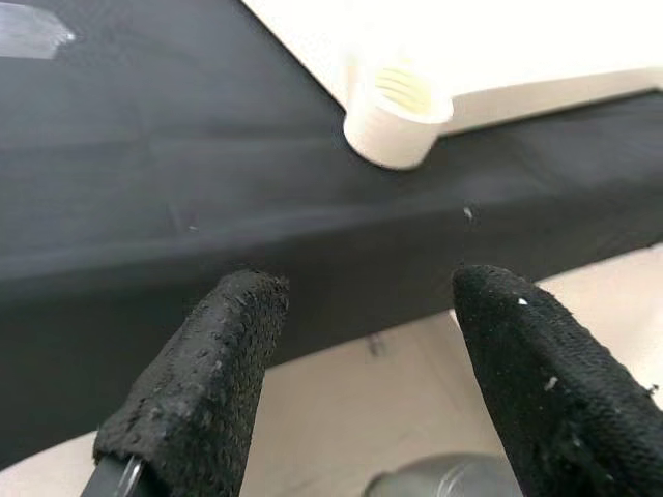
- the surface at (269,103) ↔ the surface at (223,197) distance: 8.8 centimetres
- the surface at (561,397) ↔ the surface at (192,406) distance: 5.2 centimetres
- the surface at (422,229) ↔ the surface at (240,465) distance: 18.2 centimetres
